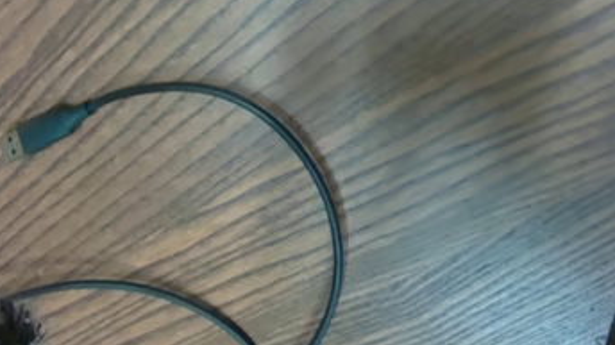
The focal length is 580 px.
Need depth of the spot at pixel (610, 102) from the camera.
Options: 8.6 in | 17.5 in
8.6 in
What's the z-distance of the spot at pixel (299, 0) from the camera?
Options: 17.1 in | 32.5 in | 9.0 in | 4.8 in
9.0 in
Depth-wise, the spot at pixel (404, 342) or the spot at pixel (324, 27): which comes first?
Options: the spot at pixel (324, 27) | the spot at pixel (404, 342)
the spot at pixel (324, 27)
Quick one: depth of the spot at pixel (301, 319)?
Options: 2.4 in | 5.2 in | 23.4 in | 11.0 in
11.0 in
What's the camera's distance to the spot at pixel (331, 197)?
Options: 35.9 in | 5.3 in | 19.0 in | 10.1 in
10.1 in
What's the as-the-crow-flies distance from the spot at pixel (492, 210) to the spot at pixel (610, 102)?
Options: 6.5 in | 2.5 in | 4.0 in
2.5 in
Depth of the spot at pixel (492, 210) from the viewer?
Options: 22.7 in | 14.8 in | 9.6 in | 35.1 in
9.6 in
